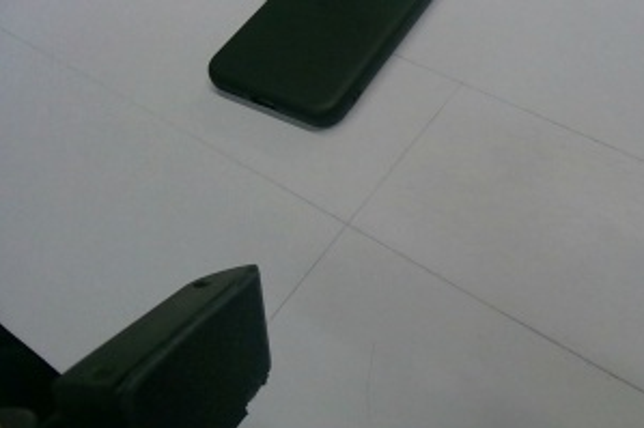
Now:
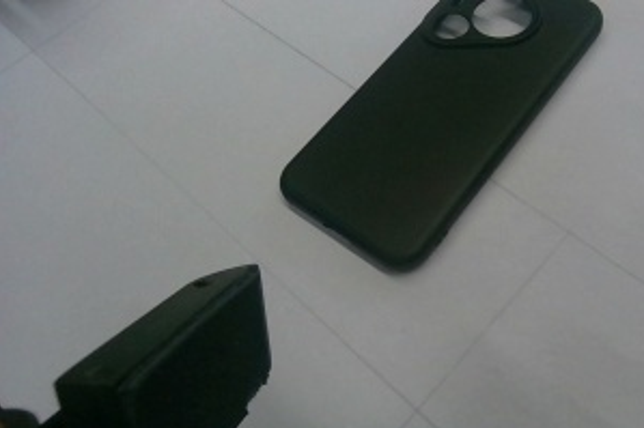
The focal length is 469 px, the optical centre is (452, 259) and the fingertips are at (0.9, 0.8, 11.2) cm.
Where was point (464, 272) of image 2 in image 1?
[377, 121]
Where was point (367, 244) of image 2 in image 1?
[290, 105]
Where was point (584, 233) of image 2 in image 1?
[474, 82]
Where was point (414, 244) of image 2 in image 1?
[332, 98]
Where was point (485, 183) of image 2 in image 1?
[390, 56]
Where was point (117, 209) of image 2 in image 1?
[51, 114]
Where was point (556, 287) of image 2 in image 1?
[455, 122]
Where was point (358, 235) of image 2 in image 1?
[282, 99]
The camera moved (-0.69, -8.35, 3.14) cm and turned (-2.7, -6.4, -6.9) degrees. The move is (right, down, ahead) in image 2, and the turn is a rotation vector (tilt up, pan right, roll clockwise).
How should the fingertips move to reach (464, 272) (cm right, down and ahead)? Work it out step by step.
Same point in image 1: (377, 121)
Lens distortion: small
Corrected for the turn = (377, 121) rotated by (2.7, 6.4, 6.9) degrees = (448, 93)
Parallax in y = 93 - 272 = -179 px
Pixels from centre = 93 - 259 = -166 px
Depth = (focal length × move down - pixels from centre × move ahead) / parallax = (469 × (-8.35) - (-166) × 3.14) / (-179) = (-3916.15 - (-521.24)) / (-179) = -3394.91 / (-179) = 19.0 cm
Right of the camera = (x - centre x) × depth / focal length = (464 - 452) × 19.0 / 469 = 0.5 cm
Down from the camera = (y - centre y) × depth / focal length = (272 - 259) × 19.0 / 469 = 0.5 cm
From the fingertips = (right, down, depth) - fingertips = (0.5, 0.5, 19.0) - (0.9, 0.8, 11.2) = (-0.4, -0.3, 7.8) cm
Between the fingers? no
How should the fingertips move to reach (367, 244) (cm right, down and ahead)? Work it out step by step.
Same point in image 1: (290, 105)
Lens distortion: small
Corrected for the turn = (290, 105) rotated by (2.7, 6.4, 6.9) degrees = (365, 70)
Parallax in y = 70 - 244 = -174 px
Pixels from centre = 70 - 259 = -189 px
Depth = (focal length × move down - pixels from centre × move ahead) / parallax = (469 × (-8.35) - (-189) × 3.14) / (-174) = (-3916.15 - (-593.46)) / (-174) = -3322.69 / (-174) = 19.1 cm
Right of the camera = (x - centre x) × depth / focal length = (367 - 452) × 19.1 / 469 = -3.5 cm
Down from the camera = (y - centre y) × depth / focal length = (244 - 259) × 19.1 / 469 = -0.6 cm
From the fingertips = (right, down, depth) - fingertips = (-3.5, -0.6, 19.1) - (0.9, 0.8, 11.2) = (-4.4, -1.4, 7.9) cm
Between the fingers? no
